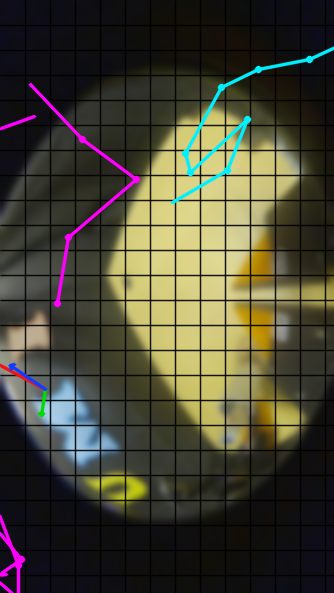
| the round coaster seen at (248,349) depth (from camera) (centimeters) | 23.5 |
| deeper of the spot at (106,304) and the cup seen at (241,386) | spot at (106,304) |
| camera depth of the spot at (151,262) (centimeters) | 37.3 |
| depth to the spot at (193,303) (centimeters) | 31.3 |
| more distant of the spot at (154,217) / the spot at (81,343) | spot at (81,343) |
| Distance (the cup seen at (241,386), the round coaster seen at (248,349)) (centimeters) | 8.3 |
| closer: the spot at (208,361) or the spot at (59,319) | spot at (208,361) |
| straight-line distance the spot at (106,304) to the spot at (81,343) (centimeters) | 20.7 |
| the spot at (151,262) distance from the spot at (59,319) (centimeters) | 45.5 |
